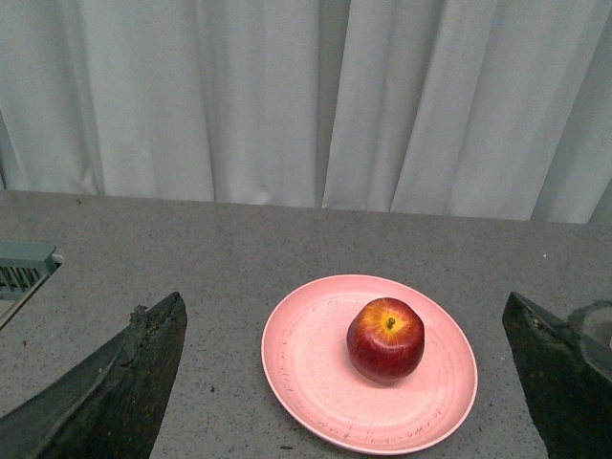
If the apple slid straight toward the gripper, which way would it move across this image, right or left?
left
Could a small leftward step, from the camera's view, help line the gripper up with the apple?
no
